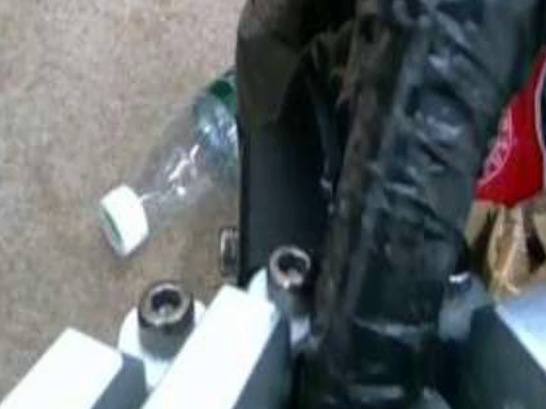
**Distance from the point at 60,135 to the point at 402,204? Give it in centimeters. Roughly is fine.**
Roughly 42 cm.

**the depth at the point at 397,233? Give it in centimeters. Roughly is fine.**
Estimated at 8 cm.

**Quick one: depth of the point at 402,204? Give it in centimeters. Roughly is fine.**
It's 8 cm away.

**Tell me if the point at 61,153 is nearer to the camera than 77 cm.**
yes

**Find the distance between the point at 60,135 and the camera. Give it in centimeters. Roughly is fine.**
Close to 46 cm.

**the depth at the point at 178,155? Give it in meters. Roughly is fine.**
It's 0.43 m away.

